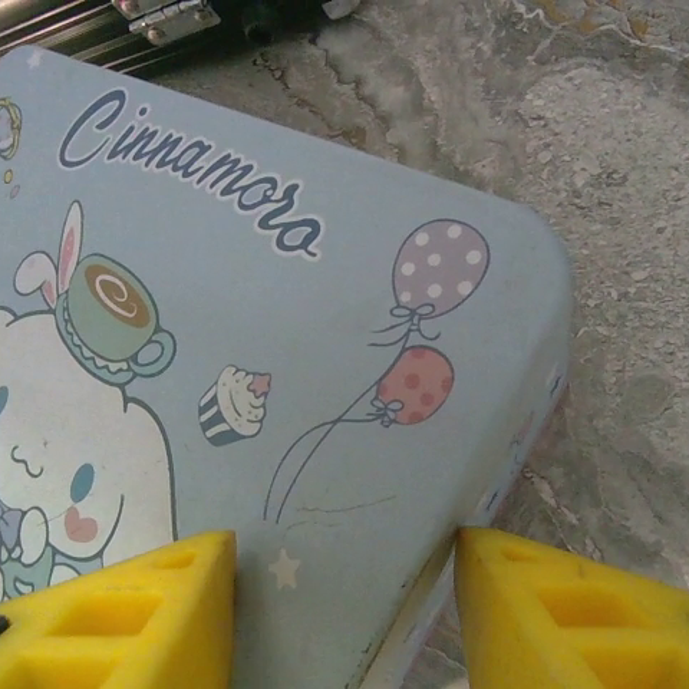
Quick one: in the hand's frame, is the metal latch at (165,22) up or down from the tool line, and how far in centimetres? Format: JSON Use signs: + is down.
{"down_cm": -9.2}
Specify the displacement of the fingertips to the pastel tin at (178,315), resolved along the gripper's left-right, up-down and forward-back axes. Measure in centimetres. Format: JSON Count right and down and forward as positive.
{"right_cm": -3.4, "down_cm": -3.0, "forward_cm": 3.3}
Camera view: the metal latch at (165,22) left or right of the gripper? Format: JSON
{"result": "left"}
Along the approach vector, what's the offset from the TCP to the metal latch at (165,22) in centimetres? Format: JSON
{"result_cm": 16.2}
